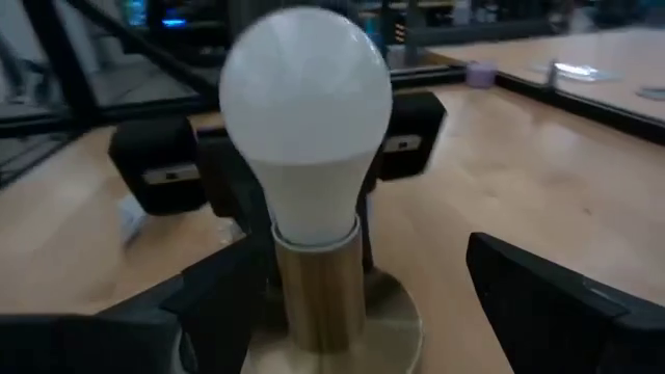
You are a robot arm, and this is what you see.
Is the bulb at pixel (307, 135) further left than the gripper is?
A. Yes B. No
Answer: A
